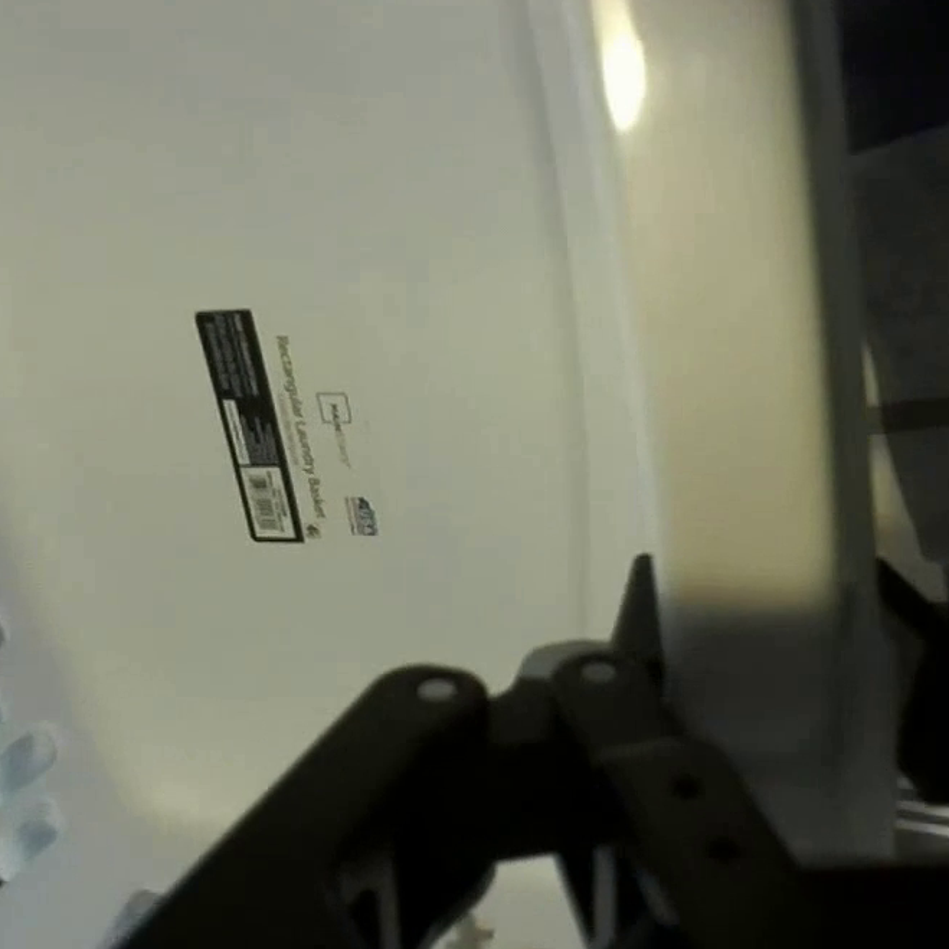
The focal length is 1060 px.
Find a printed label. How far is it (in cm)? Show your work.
Location: (249, 426)
Endpoints: (272, 331), (324, 538)
Apparent size = √((324 − 272)² + (538 − 331)²) = 213 px
Physical size ≈ 9.0 cm
Distance from the camera = focal length × physical size ÷ apparent size = 1060 × 9.0 ÷ 213 = 44.8 cm
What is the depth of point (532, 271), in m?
0.36
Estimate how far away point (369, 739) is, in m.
0.11
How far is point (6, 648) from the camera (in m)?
0.51
